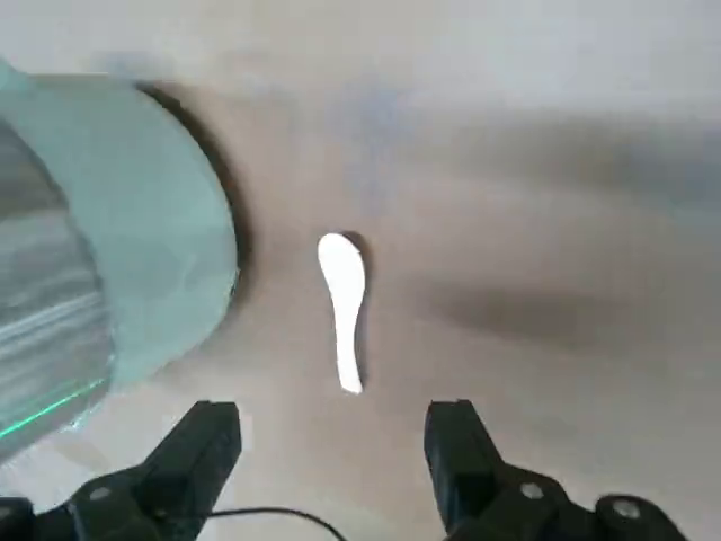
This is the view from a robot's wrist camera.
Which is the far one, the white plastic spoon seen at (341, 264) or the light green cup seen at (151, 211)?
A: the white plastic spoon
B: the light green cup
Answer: A
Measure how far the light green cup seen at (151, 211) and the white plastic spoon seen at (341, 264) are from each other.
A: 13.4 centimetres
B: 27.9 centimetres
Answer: A
